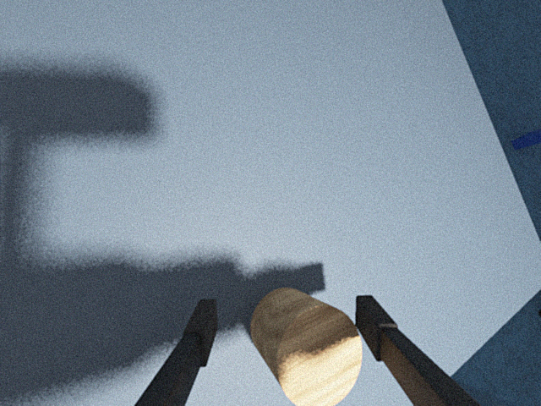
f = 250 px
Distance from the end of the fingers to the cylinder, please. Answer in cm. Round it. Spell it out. two centimetres
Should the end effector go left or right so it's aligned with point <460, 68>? right
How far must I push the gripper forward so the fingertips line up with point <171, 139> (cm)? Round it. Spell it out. four centimetres
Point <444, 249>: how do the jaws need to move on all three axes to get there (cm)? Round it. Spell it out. right fourteen centimetres; up one centimetre; forward eight centimetres
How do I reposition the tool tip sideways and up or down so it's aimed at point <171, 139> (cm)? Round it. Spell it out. left seven centimetres; up nine centimetres
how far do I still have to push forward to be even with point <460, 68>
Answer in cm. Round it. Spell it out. fifteen centimetres
